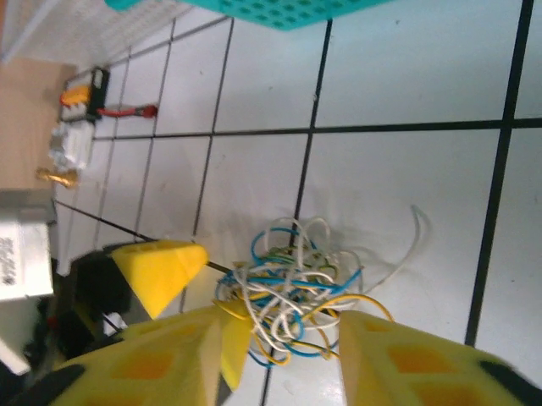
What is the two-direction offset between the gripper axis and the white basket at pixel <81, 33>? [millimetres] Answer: Move the gripper 196 mm to the left and 80 mm up.
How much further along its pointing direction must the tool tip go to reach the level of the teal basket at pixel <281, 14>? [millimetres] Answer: 152 mm ahead.
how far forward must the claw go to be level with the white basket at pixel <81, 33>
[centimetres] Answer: The white basket at pixel <81, 33>: 31.2 cm.
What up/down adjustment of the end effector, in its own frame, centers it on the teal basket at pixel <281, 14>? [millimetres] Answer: For the arm to point straight at the teal basket at pixel <281, 14>, its up/down shift in the gripper frame is 86 mm up.
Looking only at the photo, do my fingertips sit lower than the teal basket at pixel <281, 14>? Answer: Yes.
